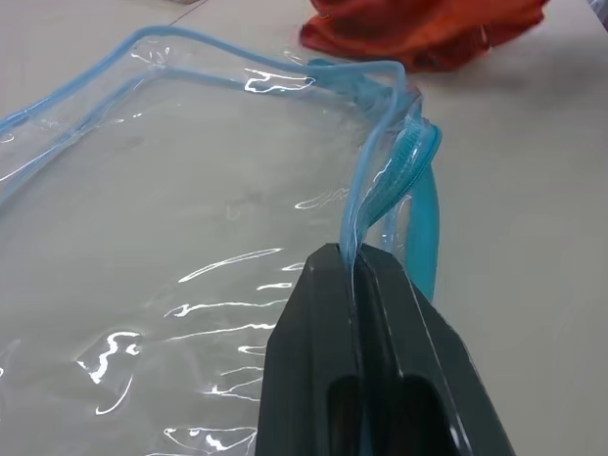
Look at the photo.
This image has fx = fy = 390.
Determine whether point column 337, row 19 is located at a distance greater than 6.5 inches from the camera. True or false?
True.
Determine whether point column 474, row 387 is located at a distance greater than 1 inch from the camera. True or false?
True.
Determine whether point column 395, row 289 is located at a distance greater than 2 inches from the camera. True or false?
True.
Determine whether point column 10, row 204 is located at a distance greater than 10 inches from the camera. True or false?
False.
